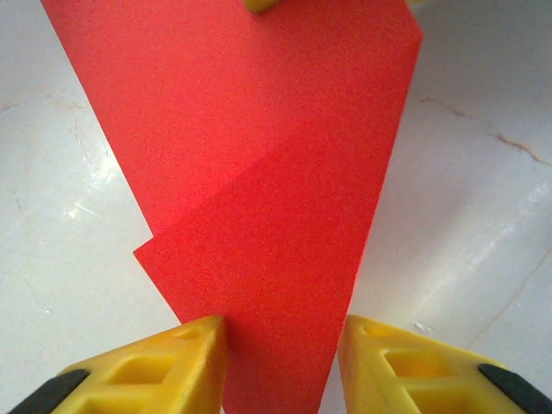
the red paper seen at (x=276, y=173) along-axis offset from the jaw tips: 2.4 cm
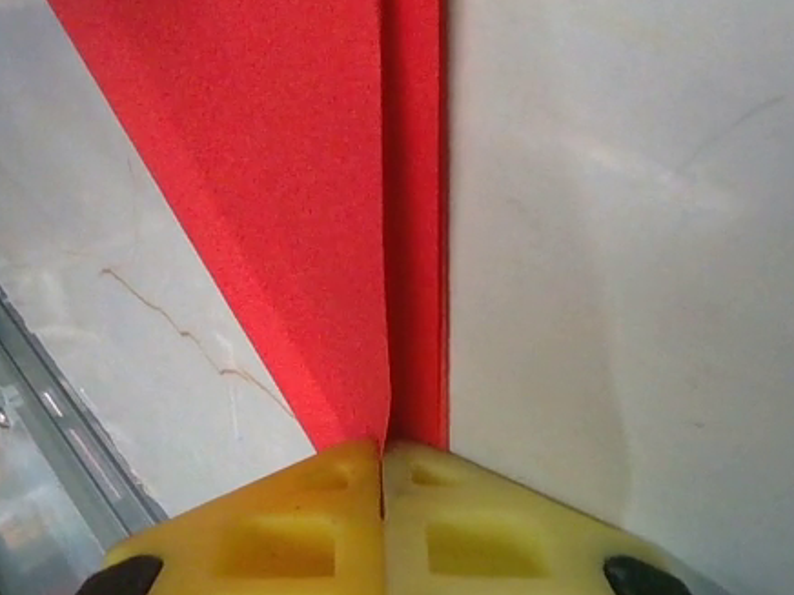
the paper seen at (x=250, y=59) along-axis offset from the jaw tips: 1.9 cm
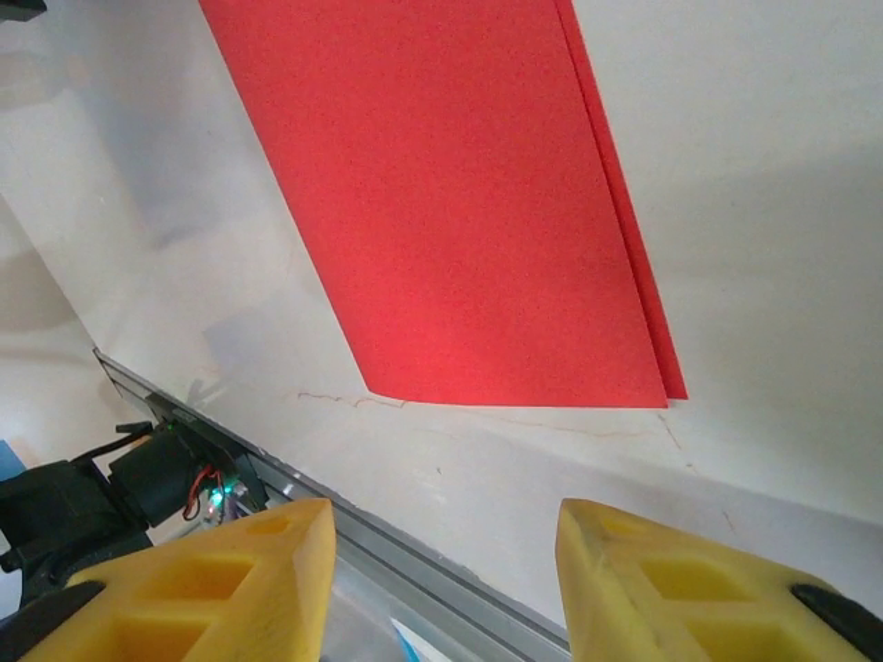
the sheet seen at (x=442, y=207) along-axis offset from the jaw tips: 5.0 cm
